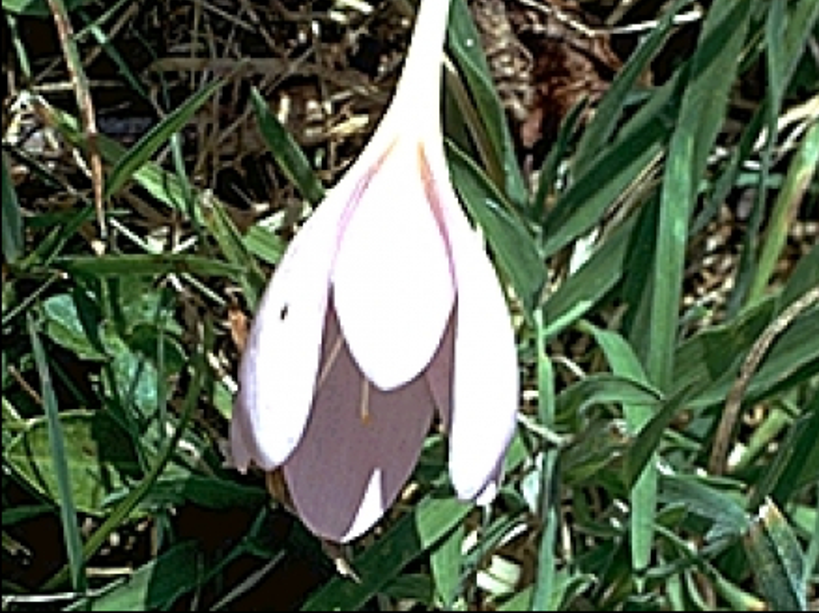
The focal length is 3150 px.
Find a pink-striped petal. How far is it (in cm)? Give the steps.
Location: (290, 337)
Opposite edges: (245, 468), (350, 172)
Size in pixels = √((350 - 245)² + (468 - 172)²) = 314 px
Actual size ≈ 4.6 cm
Depth = focal length × actual size / size in pixels = 3150 × 4.6 / 314 = 46.1 cm
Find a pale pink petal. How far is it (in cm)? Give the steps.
Location: (477, 361)
Opposite edges: (444, 182), (485, 496)
Size in pixels = √((485 - 444)² + (496 - 182)²) = 317 px
Actual size ≈ 4.7 cm
Depth = focal length × actual size / size in pixels = 3150 × 4.7 / 317 = 46.7 cm
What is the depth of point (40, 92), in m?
0.580
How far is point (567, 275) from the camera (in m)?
0.588
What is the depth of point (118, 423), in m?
0.549
